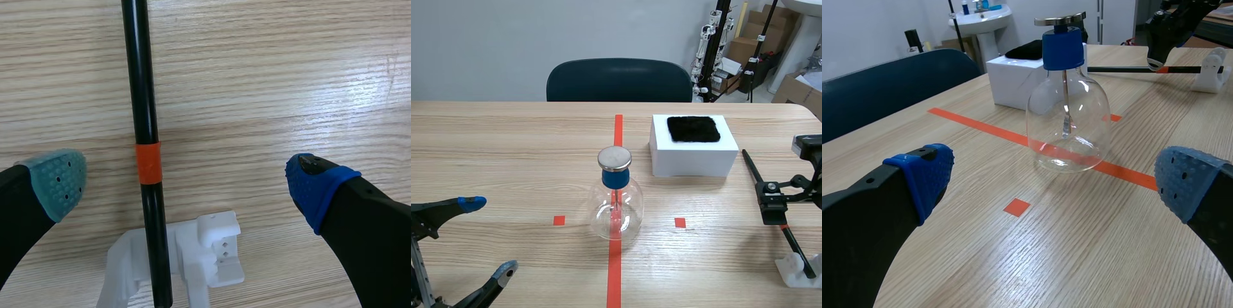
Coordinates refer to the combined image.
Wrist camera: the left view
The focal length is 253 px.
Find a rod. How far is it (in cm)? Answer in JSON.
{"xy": [142, 96], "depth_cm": 12.3}
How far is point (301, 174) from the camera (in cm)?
9.9
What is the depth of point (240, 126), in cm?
16.1
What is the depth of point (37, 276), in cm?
17.1
